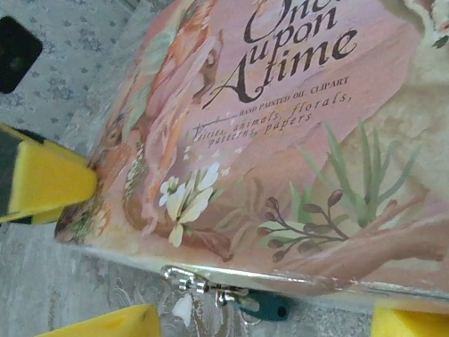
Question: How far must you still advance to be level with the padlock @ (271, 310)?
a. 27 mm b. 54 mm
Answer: b

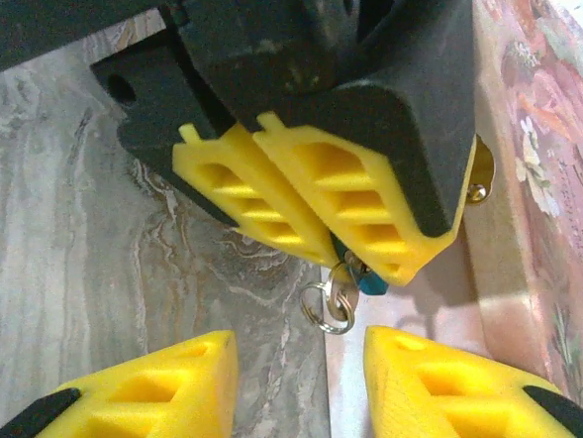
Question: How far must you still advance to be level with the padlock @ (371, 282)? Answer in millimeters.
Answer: 13 mm

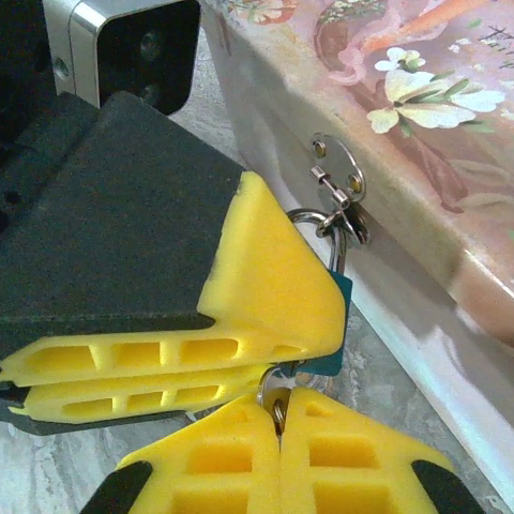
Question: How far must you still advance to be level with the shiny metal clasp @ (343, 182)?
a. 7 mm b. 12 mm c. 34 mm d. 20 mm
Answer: c

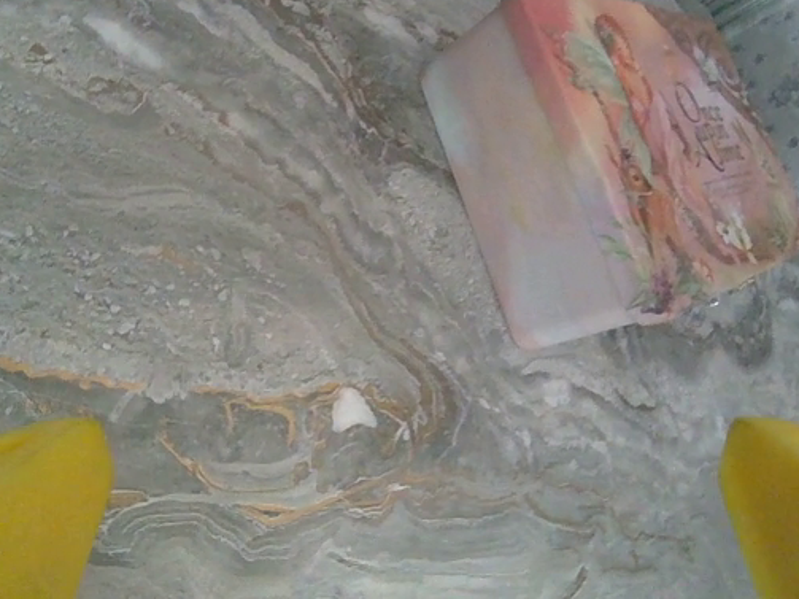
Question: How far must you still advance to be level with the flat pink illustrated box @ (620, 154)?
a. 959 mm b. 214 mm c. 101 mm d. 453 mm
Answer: b

